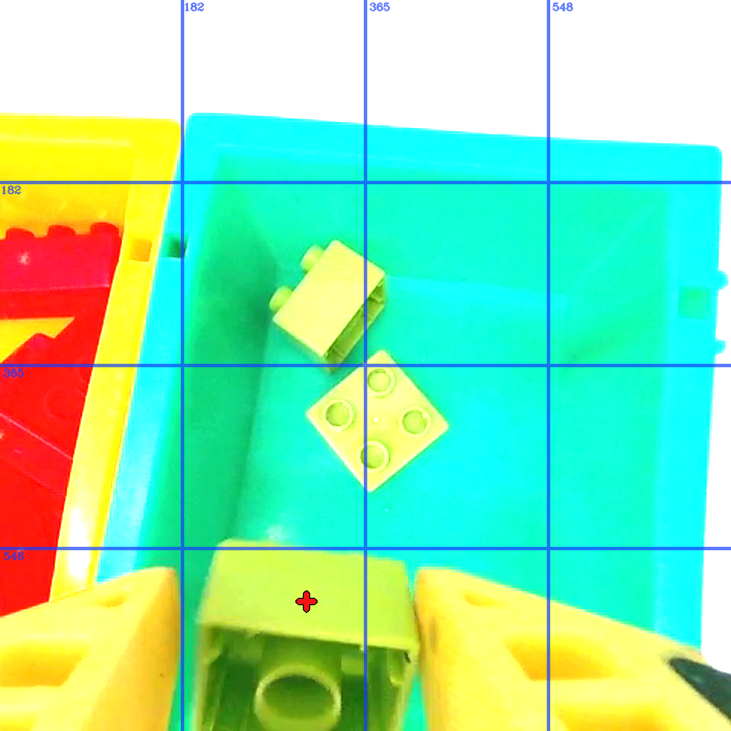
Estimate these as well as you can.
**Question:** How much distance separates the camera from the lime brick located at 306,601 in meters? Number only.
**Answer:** 0.082

